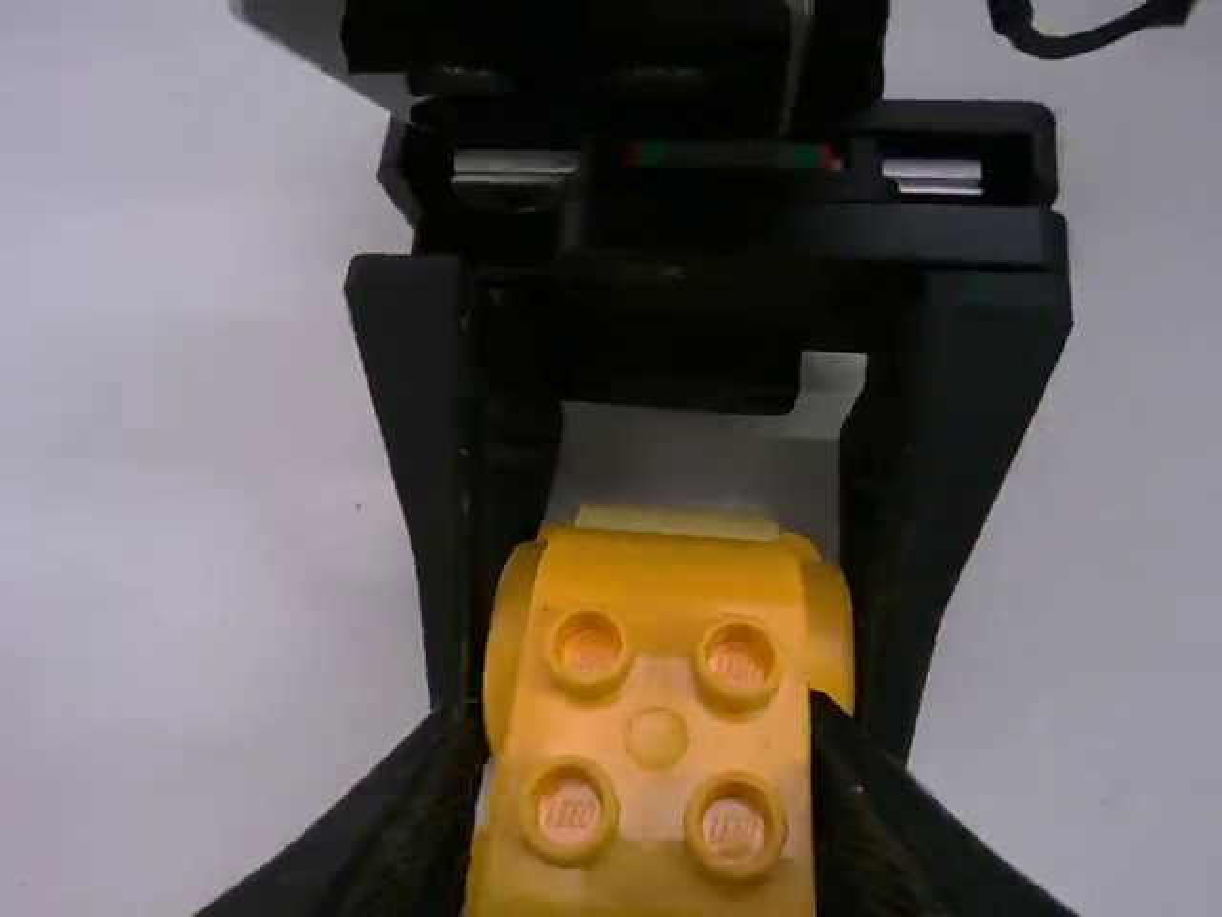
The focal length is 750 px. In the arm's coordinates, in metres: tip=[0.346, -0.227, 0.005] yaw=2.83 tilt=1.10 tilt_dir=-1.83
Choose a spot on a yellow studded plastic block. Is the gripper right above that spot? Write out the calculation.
Yellow studded plastic block: at (655, 660)
Where the gripper would land: (631, 736)
Offset right in the picture ≈ 0.004 m
Offset up in the picture ≈ 0.006 m
Picture right, in the arm's axes = (cos(yaw), sin(yaw)) = (cos(2.83), sin(2.83)) = (-0.952, 0.307)
Picture up, in the arm's axes = (-sin(yaw), cos(yaw)) = (-0.307, -0.952)
Move = offset right * picture right + offset up * picture up = 0.004 * (-0.952, 0.307) + 0.006 * (-0.307, -0.952) = (-0.006, -0.004) m
New position = tip + move = (0.346, -0.227) + (-0.006, -0.004) = (0.340, -0.231) m
Length of the move = sqrt((-0.006)^2 + (-0.004)^2) = 0.007 m
Lined up (within 0.02 m)? 0.007 < 0.02, so yes
